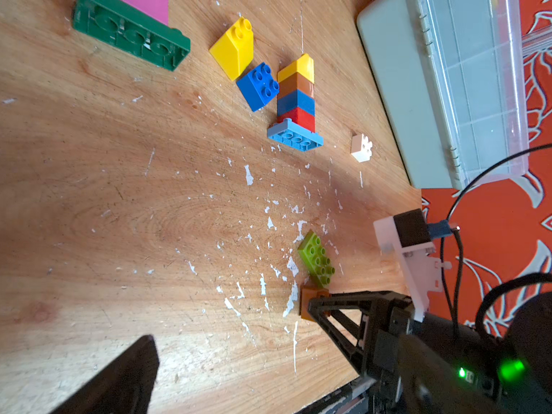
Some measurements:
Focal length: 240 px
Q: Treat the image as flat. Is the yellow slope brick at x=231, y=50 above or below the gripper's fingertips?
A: Above.
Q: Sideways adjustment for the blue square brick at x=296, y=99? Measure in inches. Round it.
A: Right by 1 in.
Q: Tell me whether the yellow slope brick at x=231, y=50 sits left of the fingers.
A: Yes.
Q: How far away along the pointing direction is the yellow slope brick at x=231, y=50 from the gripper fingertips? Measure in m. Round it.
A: 0.19 m.
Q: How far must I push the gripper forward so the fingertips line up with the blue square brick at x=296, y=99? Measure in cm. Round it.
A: 22 cm.
